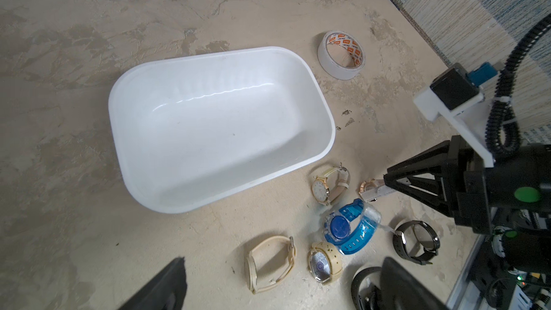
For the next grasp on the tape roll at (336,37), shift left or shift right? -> right
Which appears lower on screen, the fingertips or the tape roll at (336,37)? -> the fingertips
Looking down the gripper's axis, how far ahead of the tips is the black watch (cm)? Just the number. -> 14.8
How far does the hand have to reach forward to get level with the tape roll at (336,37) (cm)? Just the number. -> 39.0
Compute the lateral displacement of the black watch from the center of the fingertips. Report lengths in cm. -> 21.9 to the right
